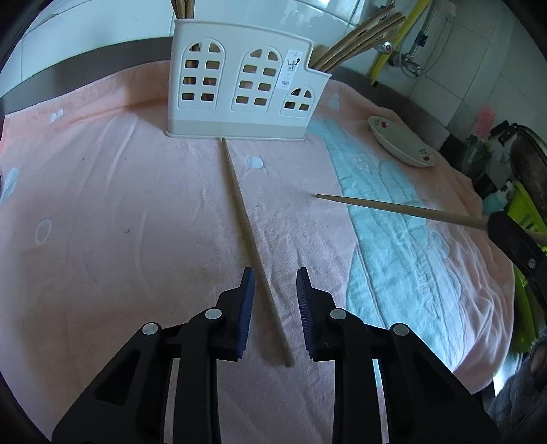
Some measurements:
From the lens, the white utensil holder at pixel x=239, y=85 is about 19 cm away.
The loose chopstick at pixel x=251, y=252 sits 15 cm from the camera.
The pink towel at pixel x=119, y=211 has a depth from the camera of 14 cm.
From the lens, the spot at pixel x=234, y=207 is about 18 cm away.
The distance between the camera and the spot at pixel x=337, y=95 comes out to 39 cm.
